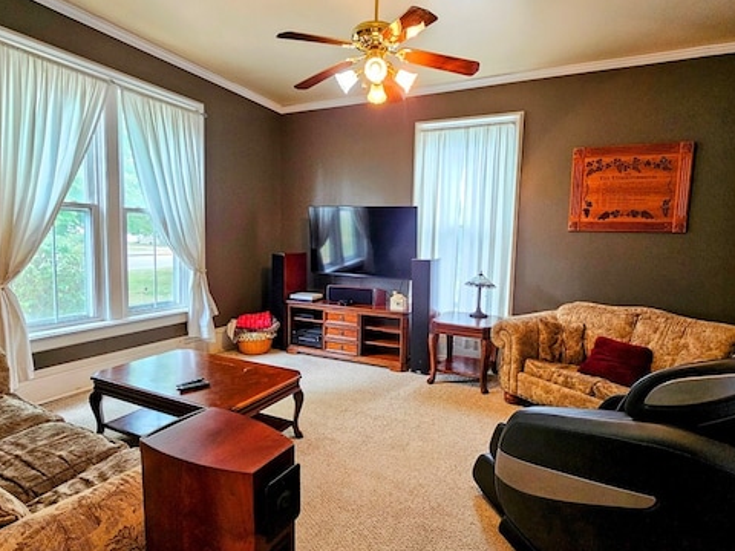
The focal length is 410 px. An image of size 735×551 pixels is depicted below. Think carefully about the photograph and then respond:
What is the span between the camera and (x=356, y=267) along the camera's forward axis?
4.46 meters

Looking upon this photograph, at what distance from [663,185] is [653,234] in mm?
410

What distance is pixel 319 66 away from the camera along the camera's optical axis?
381cm

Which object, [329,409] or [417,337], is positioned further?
[417,337]

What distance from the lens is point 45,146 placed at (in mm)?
2929

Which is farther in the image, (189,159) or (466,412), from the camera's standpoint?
(189,159)

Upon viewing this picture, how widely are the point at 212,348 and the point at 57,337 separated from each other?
1490mm

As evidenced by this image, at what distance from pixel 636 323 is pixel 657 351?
0.25m

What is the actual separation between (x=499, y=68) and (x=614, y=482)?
3.58 m

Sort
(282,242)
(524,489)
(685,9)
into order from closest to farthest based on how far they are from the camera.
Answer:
(524,489) < (685,9) < (282,242)

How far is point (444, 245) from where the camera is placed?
427 cm

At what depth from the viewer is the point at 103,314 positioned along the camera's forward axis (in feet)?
11.5

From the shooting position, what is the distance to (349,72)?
2.46m

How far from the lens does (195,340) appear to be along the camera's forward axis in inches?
169

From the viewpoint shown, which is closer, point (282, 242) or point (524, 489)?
point (524, 489)

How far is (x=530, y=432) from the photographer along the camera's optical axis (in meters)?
1.41

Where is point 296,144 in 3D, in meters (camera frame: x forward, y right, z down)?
(5.04, -0.86, -1.60)

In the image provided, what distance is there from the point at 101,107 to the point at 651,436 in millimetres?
3923

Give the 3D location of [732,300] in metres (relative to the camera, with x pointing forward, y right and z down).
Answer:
(3.16, 2.93, 0.20)

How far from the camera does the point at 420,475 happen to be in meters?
2.26

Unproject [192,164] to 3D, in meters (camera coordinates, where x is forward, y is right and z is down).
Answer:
(4.00, -1.67, -1.07)

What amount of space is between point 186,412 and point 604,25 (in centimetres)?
368

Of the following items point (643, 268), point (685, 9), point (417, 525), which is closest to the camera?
point (417, 525)
